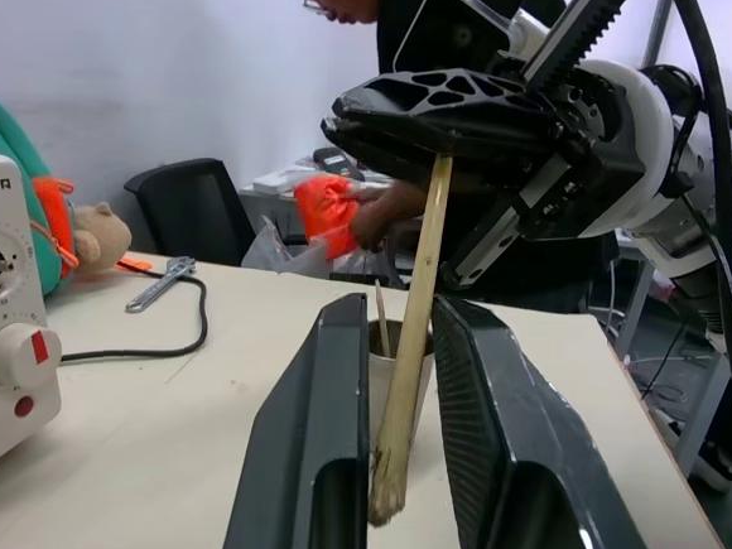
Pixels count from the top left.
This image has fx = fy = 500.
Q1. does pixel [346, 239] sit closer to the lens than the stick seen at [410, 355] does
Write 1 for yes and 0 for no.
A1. 0

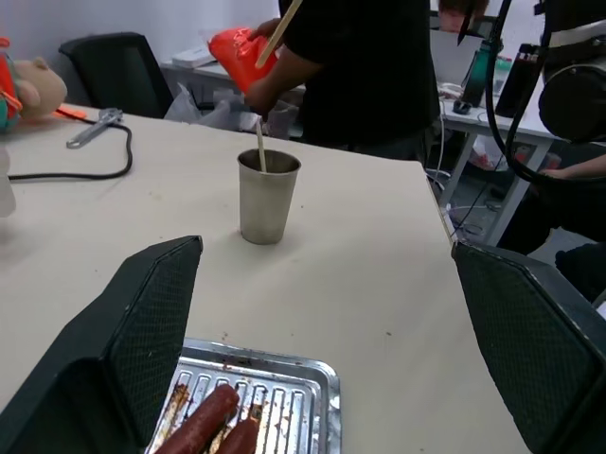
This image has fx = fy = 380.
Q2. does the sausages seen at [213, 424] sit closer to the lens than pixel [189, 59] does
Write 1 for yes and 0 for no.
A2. 1

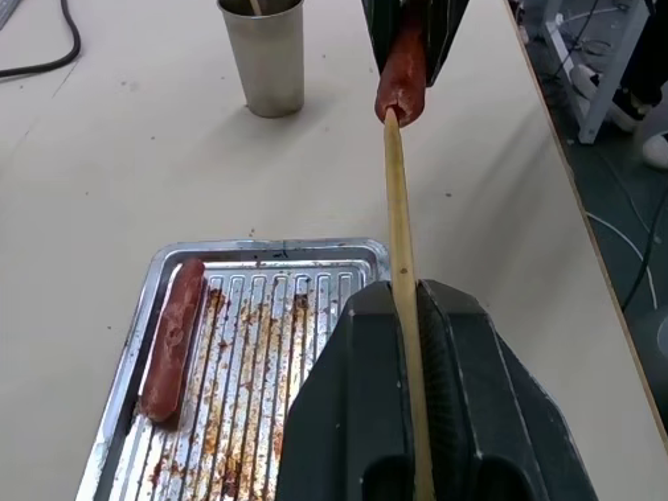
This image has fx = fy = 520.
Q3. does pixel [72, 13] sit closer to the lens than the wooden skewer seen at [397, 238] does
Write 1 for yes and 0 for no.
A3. 0

